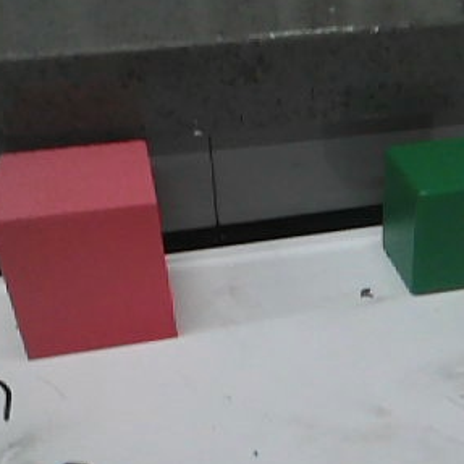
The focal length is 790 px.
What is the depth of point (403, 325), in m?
0.328
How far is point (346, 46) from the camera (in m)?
0.340
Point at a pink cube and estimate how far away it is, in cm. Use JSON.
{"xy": [75, 225], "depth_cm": 28.5}
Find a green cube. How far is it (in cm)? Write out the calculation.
Location: (455, 193)
Endpoints: (456, 139), (456, 288)
Size in pixels = 288 - 139 = 149 px
Real size: about 6.6 cm
Depth = focal length * real size / size in pixels = 790 * 6.6 / 149 = 35.0 cm
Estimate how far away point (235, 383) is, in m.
0.299
